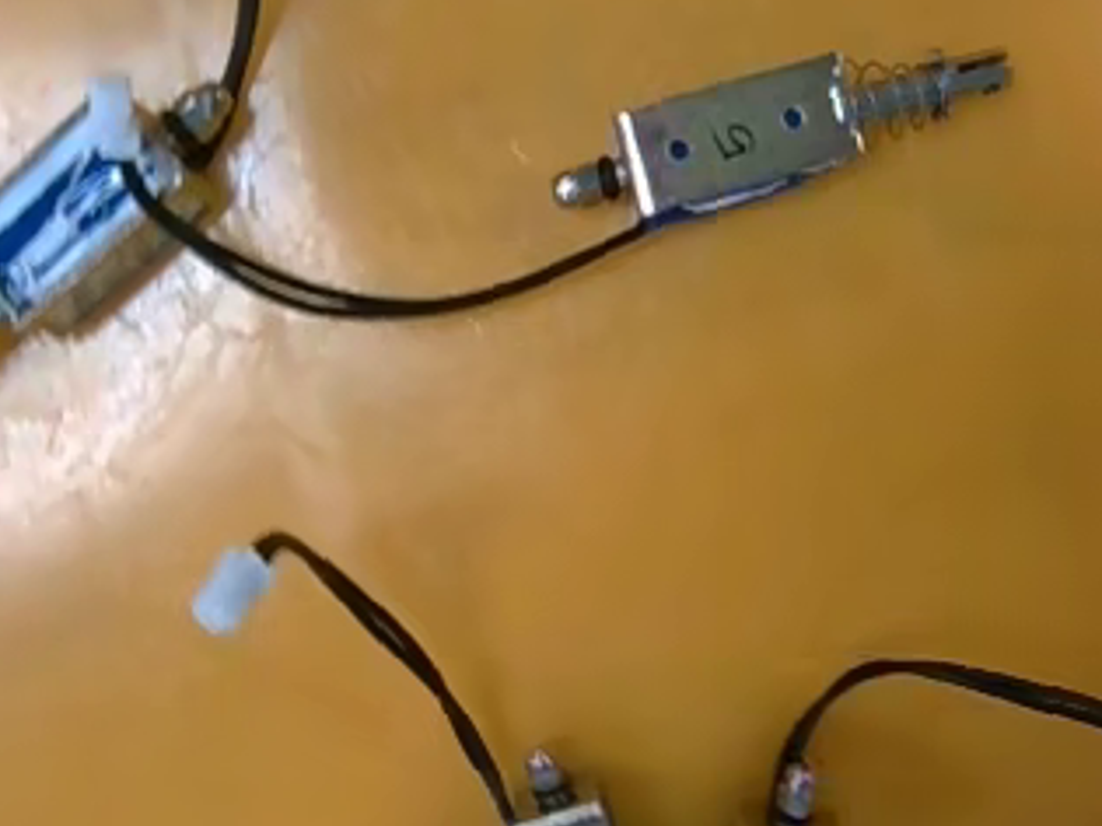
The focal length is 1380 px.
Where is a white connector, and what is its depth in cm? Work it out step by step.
Location: (225, 600)
Endpoints: (207, 627), (258, 551)
Apparent span = √((258 − 207)² + (627 − 551)²) = 92 px
Physical span ≈ 1.3 cm
Depth = focal length × physical span ÷ apparent span = 1380 × 1.3 ÷ 92 = 19.5 cm
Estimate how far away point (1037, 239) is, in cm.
19.6
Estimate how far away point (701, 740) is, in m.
0.209
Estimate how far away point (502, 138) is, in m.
0.188
